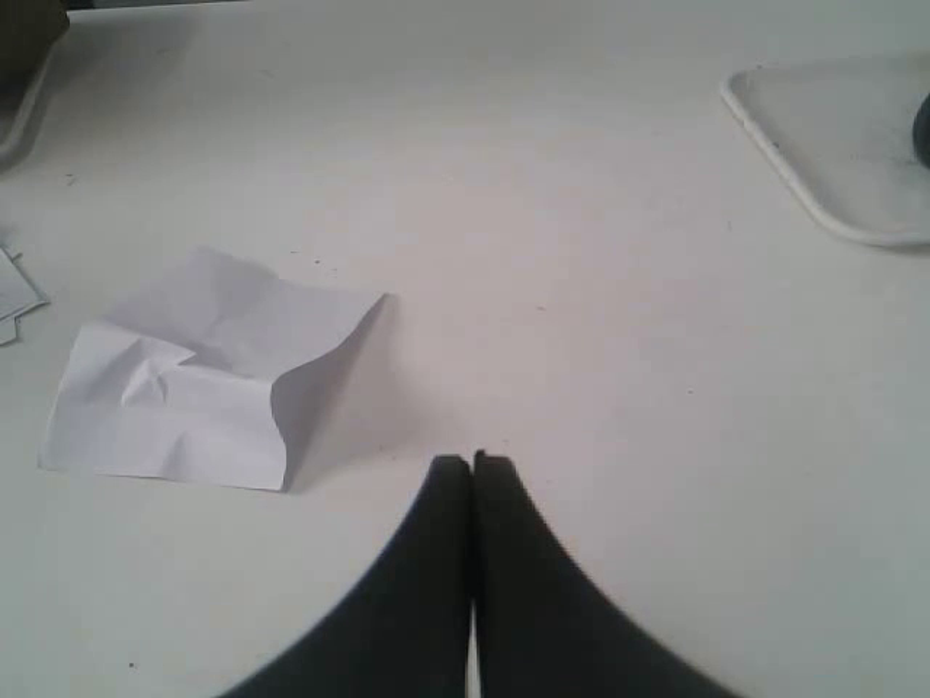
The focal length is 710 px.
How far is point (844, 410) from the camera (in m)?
0.284
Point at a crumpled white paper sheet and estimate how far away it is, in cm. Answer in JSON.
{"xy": [205, 371], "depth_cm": 28.6}
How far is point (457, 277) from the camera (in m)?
0.355
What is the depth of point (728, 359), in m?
0.307
